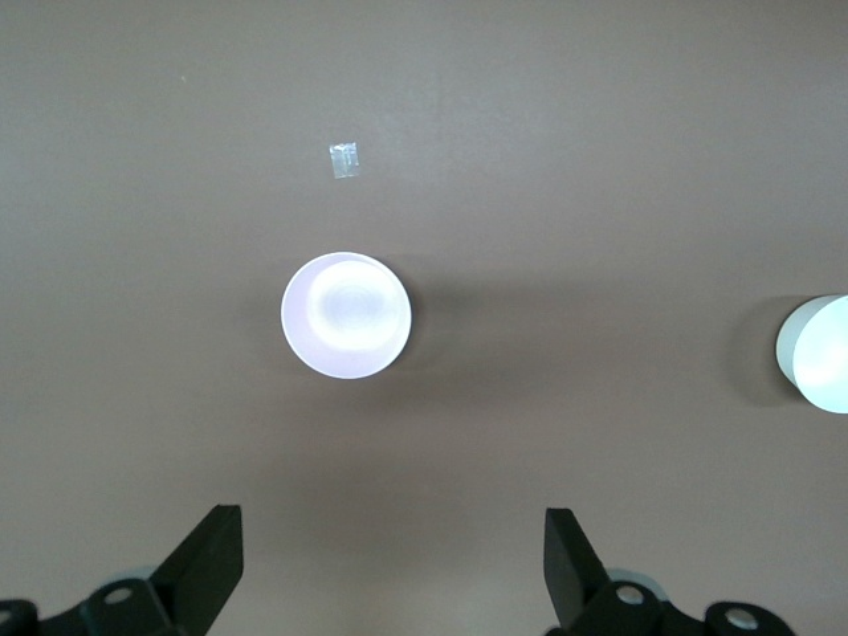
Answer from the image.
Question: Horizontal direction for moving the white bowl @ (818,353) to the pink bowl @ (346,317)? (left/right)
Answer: Left

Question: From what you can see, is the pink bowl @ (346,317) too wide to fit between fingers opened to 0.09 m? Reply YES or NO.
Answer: YES

